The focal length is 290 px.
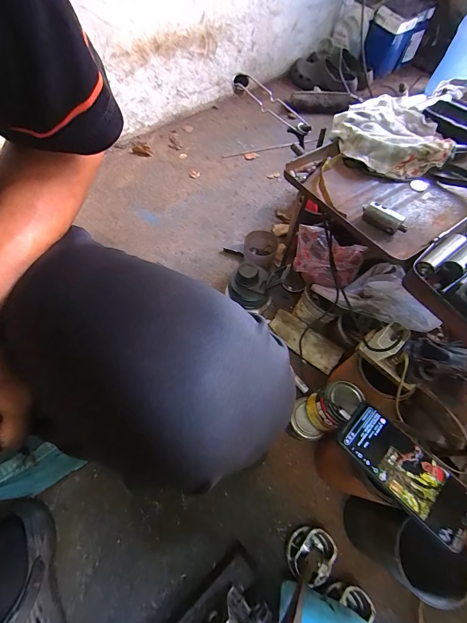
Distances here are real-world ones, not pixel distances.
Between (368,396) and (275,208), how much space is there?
23.33 inches

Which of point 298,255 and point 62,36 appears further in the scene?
point 298,255

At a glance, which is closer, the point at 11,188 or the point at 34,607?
the point at 11,188

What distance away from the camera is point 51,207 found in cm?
27.4

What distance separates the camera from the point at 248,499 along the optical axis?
51.8cm

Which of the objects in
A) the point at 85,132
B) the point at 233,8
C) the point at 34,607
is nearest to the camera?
the point at 85,132

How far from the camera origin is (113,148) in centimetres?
94.5

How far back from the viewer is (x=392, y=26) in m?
1.04

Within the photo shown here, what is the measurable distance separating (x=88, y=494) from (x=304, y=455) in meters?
0.40

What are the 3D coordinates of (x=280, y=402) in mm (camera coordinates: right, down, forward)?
(26, 50, 159)

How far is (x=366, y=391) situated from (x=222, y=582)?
1.163 feet

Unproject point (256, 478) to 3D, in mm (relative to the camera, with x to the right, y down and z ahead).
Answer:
(42, 306, 533)

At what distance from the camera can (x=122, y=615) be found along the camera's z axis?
449 mm

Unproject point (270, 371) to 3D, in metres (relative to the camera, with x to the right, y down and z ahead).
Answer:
(0.021, 0.033, 0.161)

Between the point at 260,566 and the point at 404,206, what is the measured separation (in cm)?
60.0

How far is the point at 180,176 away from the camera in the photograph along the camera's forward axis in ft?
2.98

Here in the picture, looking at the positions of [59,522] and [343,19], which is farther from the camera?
[343,19]

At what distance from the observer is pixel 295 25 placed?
41.90 inches

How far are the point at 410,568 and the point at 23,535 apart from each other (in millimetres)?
554

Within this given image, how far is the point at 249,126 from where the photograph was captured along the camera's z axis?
1042mm

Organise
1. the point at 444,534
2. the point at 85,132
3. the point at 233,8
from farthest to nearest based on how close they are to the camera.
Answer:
the point at 233,8, the point at 444,534, the point at 85,132

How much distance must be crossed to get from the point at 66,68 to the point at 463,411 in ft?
2.22

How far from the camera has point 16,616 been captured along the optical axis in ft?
1.24
